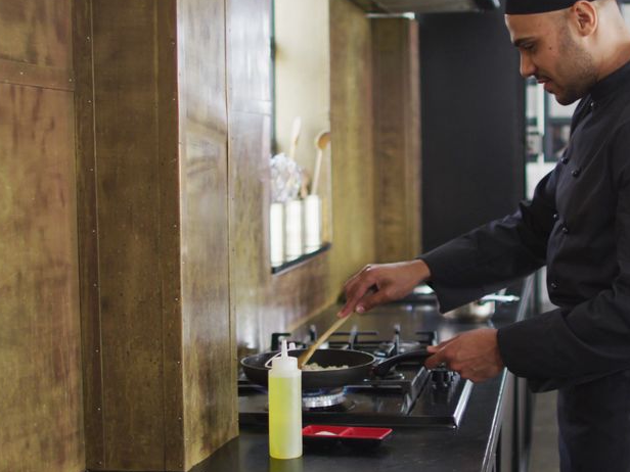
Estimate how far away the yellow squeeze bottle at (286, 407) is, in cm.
179.1
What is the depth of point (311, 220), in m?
3.592
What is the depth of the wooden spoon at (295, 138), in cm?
366.6
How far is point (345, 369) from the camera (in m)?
2.066
